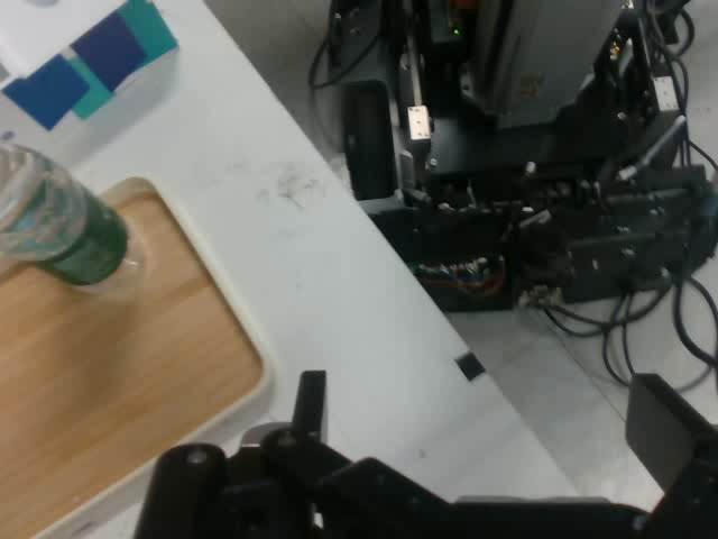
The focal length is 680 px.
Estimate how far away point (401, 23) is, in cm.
90.7
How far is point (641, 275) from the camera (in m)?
1.046
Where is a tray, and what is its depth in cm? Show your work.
Pixel: (112, 382)
Opposite edges: (15, 270), (145, 463)
Span in the image = sqrt((145 - 15)^2 + (463 - 270)^2) = 233 px
Real span ≈ 17.3 cm
Distance from the camera = focal length * real span / span in the image = 680 * 17.3 / 233 = 50.5 cm
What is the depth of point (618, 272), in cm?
102.4
